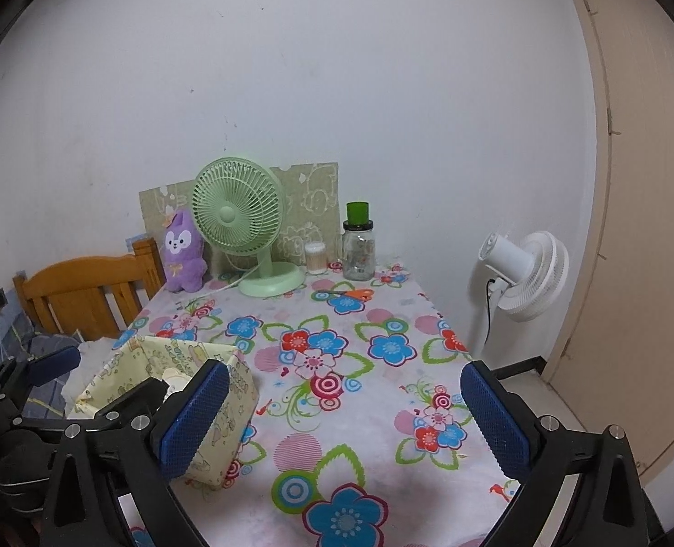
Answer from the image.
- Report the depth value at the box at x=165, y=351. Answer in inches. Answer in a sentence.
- From the lens, the box at x=165, y=351 is about 13.3 inches away.
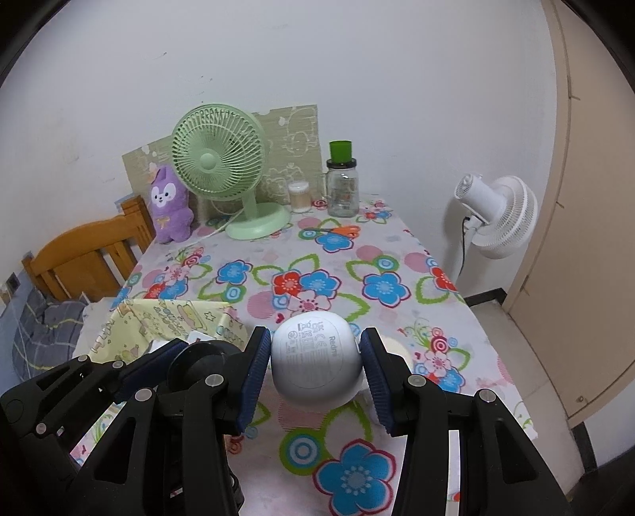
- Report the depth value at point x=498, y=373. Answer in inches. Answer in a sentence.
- From the lens, point x=498, y=373 is about 9.5 inches away.
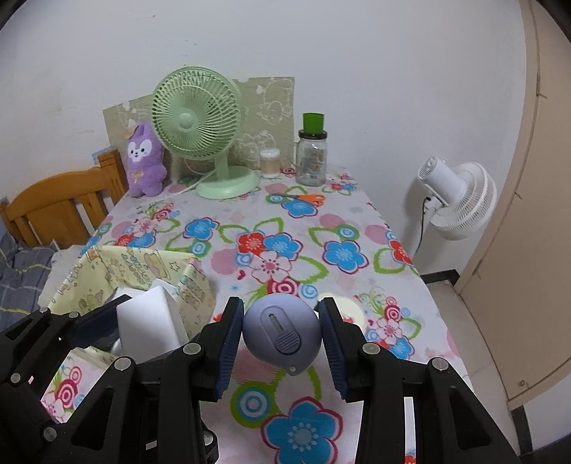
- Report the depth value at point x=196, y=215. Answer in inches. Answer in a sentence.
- From the lens, point x=196, y=215 is about 20.0 inches away.
